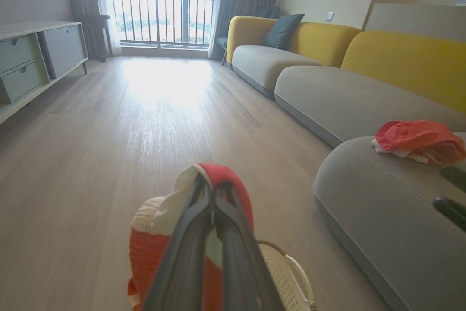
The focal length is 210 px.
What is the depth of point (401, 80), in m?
1.36
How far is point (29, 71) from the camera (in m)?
1.25
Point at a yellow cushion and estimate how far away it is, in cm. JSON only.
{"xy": [439, 68], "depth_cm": 116.4}
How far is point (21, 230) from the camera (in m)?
0.70
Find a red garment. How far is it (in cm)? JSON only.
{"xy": [424, 137], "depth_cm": 48.3}
